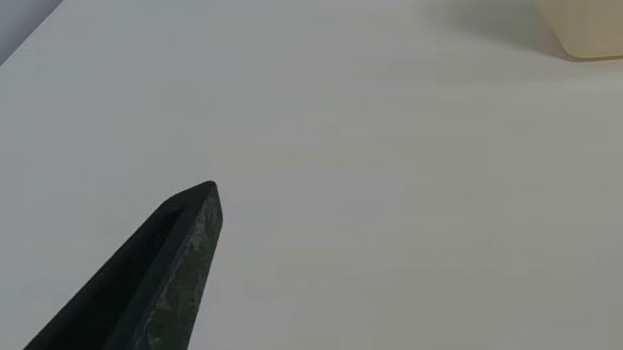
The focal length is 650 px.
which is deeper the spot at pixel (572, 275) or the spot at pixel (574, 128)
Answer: the spot at pixel (574, 128)
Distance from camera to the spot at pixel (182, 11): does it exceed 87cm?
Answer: no
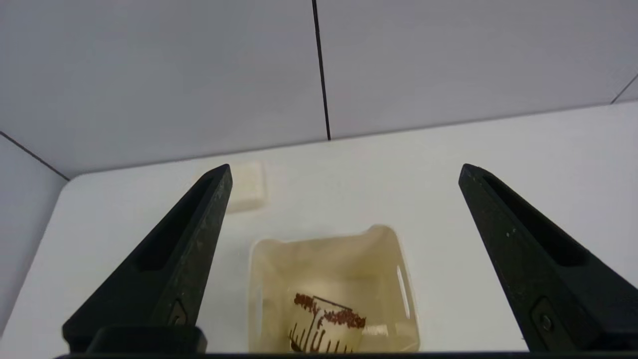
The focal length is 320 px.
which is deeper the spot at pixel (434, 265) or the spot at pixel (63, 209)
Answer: the spot at pixel (63, 209)
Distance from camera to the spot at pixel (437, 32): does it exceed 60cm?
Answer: no
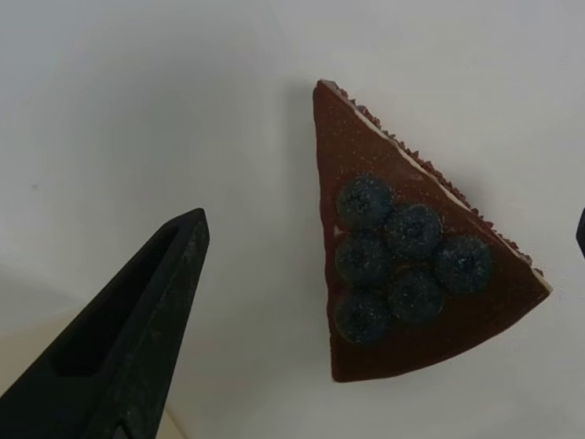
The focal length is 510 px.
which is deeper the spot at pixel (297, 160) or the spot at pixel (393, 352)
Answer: the spot at pixel (297, 160)
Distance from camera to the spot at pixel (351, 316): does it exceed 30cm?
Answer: no
